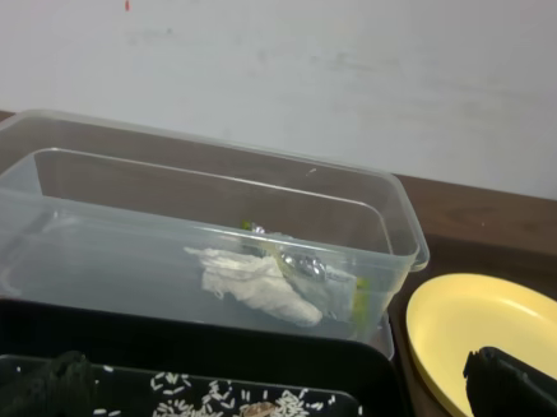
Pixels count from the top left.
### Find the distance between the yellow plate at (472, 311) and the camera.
0.368 m

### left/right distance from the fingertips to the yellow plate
Right by 0.173 m

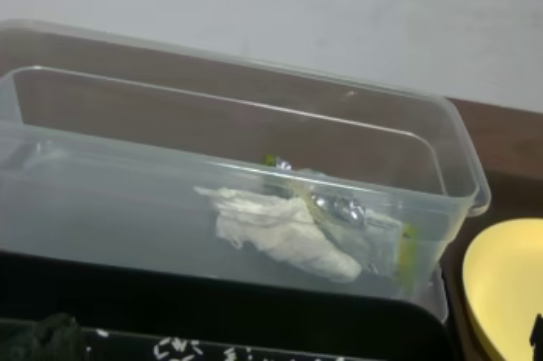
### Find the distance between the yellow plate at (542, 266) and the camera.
0.366 m

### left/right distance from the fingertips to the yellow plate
Right by 0.172 m

